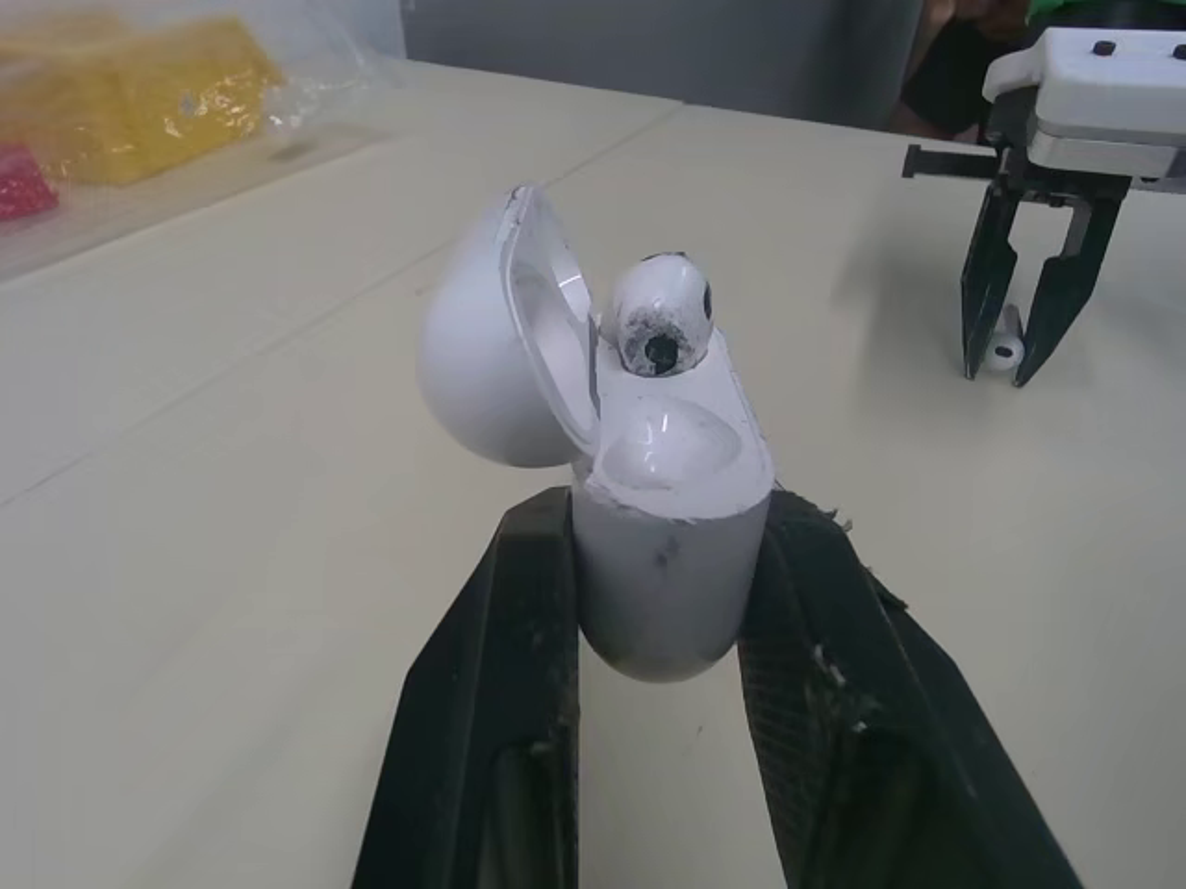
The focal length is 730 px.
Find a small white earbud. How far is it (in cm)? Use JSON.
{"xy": [664, 295], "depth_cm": 8.0}
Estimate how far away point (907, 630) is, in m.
0.066
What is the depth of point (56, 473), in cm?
24.0
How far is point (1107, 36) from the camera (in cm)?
21.7
